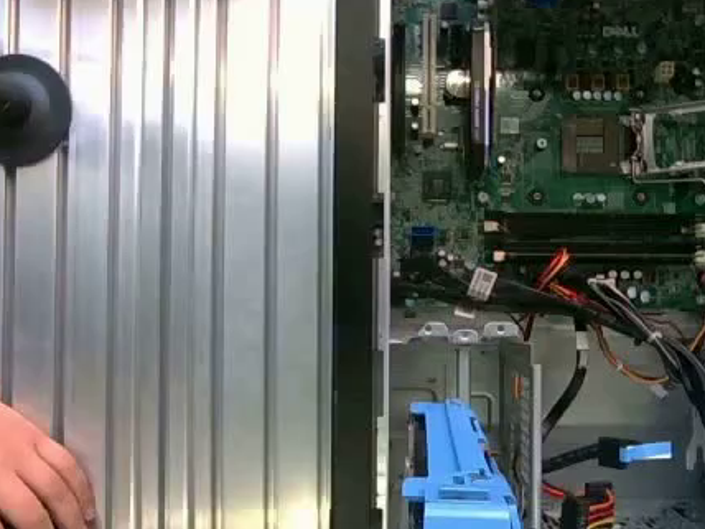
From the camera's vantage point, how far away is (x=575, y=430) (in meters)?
0.461

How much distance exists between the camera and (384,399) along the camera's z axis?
31.0cm

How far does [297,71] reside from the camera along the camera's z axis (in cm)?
50.5

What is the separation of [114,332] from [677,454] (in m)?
0.428

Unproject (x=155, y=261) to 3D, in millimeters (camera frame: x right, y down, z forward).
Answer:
(-145, -2, 501)

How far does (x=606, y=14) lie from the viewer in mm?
469

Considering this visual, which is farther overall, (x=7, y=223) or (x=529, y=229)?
(x=7, y=223)

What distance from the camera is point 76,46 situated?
52.3cm

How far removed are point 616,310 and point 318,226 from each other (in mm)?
220

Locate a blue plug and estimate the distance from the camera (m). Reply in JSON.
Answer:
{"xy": [633, 452], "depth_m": 0.286}

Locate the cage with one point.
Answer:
(460, 374)

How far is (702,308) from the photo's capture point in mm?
445

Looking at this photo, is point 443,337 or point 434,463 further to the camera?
point 443,337

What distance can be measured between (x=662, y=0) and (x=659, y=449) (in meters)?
0.337

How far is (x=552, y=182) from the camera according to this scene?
1.518ft

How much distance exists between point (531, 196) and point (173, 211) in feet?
0.863

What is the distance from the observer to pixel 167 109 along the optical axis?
51.3 cm

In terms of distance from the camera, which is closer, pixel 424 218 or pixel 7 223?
pixel 424 218

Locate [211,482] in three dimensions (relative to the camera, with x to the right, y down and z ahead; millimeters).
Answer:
(-103, 161, 484)
